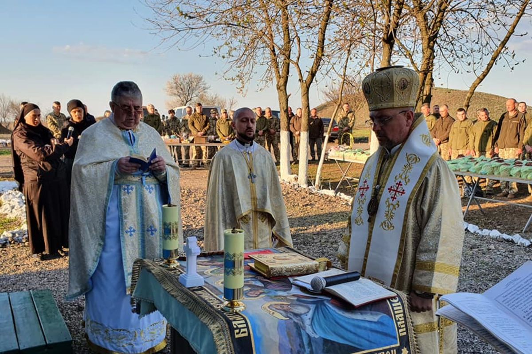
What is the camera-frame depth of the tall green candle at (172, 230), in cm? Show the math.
Edges: (171, 204), (172, 250)
Actual size across the line of sight ≈ 25.0 cm
Apparent size = √((172 - 171)² + (250 - 204)²) = 46 px
Focal length ≈ 470 px
Depth = focal length · actual size / apparent size = 470 · 25.0 / 46 = 255.4 cm
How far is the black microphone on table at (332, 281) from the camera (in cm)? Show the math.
Edges: (310, 284), (359, 278)
Actual size across the line of sight ≈ 22.9 cm
Apparent size = √((359 - 310)² + (284 - 278)²) = 49 px
Depth = focal length · actual size / apparent size = 470 · 22.9 / 49 = 219.7 cm
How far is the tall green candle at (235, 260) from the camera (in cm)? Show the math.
Edges: (234, 228), (233, 301)
Actual size across the line of sight ≈ 30.0 cm
Apparent size = √((234 - 233)² + (301 - 228)²) = 73 px
Depth = focal length · actual size / apparent size = 470 · 30.0 / 73 = 193.2 cm
